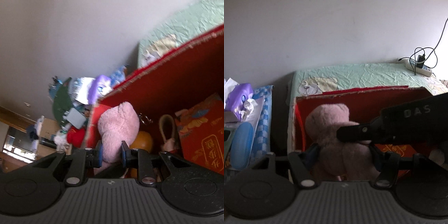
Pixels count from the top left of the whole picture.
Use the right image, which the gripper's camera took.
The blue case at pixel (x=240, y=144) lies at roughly 0.258 m from the camera.
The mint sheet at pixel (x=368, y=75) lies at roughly 0.520 m from the camera.
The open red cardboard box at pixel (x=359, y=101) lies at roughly 0.238 m from the camera.
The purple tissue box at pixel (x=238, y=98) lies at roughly 0.343 m from the camera.
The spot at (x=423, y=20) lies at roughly 0.455 m from the camera.
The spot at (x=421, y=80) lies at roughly 0.520 m from the camera.
